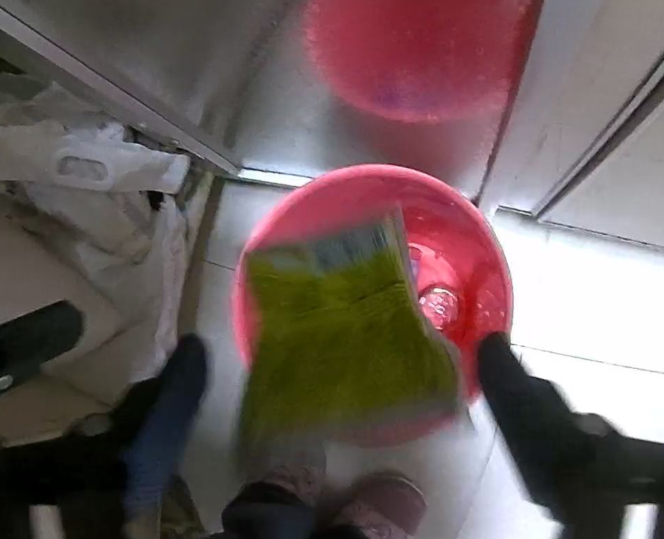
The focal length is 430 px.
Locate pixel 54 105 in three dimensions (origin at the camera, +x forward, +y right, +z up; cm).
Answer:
(24.6, -20.9, 11.5)

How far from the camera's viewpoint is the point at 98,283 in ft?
1.41

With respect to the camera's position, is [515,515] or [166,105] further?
[515,515]

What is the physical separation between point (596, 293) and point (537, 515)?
0.31m

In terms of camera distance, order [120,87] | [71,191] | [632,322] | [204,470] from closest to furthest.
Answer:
[120,87], [71,191], [632,322], [204,470]

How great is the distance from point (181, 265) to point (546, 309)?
45.4 cm

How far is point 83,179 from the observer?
0.35 m

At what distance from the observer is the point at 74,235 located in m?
0.37

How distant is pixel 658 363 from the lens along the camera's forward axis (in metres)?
0.42

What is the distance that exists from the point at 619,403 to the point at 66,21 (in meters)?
0.65

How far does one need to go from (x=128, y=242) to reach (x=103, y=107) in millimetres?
195

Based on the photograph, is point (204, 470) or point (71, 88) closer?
point (71, 88)

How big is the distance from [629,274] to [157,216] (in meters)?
0.58

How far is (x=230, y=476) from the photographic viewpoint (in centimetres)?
55.1

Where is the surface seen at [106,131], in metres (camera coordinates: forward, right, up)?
(0.326, -0.205, 0.119)

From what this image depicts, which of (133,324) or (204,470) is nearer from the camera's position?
(133,324)

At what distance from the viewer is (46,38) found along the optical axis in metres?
0.16

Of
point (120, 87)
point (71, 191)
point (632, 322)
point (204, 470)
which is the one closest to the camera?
point (120, 87)

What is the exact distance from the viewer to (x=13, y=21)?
140mm

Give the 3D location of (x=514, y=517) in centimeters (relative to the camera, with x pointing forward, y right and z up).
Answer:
(45.9, 24.0, -34.2)

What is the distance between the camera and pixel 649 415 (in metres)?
0.42

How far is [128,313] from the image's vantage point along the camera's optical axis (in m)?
0.44

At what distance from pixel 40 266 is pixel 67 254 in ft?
0.11
